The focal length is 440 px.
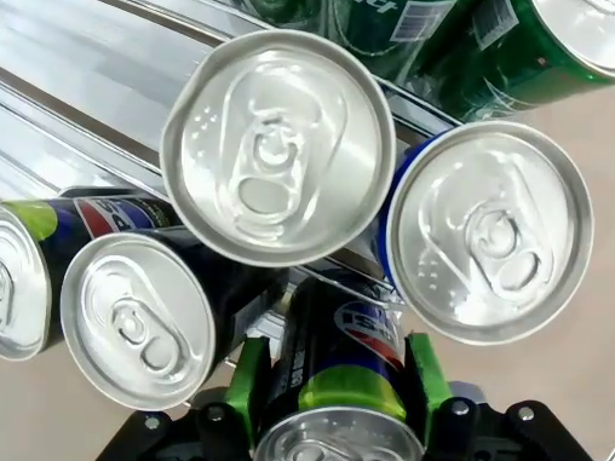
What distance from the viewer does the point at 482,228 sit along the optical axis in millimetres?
92

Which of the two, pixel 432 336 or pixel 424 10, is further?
pixel 432 336

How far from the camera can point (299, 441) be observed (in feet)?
0.341

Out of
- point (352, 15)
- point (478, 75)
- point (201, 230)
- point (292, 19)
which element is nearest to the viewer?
point (201, 230)

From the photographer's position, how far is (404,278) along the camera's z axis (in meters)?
0.095

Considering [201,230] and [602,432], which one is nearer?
[201,230]

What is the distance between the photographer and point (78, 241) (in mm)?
127

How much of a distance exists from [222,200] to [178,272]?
3.0 centimetres

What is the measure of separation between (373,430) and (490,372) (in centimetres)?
17.6

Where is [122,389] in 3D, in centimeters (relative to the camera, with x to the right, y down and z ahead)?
(-5.7, 4.9, 12.0)

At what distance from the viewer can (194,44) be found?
0.732ft

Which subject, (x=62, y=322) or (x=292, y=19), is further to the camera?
(x=292, y=19)

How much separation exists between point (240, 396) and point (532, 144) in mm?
98

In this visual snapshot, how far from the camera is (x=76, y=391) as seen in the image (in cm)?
25.8

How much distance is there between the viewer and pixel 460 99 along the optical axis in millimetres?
181

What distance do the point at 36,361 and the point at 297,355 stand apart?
9.10 inches

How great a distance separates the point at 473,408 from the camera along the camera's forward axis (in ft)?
0.331

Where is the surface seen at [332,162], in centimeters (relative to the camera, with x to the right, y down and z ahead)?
(0.5, -1.5, 9.3)

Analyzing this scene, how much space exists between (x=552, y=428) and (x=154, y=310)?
11.1cm

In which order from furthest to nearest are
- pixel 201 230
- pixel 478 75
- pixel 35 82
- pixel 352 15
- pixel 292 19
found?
pixel 35 82, pixel 292 19, pixel 478 75, pixel 352 15, pixel 201 230

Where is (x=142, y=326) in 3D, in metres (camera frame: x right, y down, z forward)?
(-0.048, 0.027, 0.117)

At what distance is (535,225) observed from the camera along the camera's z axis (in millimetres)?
92

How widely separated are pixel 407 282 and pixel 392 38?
3.01 inches
